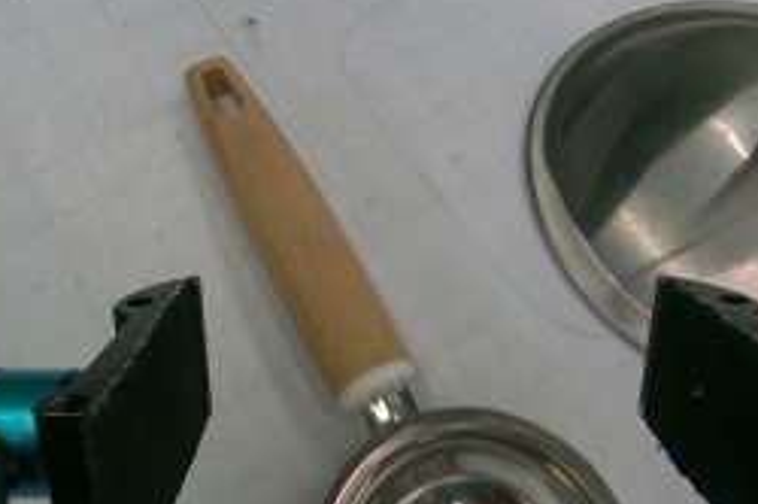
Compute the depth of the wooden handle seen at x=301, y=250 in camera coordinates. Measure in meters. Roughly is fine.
That's 0.17 meters.
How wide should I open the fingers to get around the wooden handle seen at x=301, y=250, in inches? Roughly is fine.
I'd put it at 1 inch.
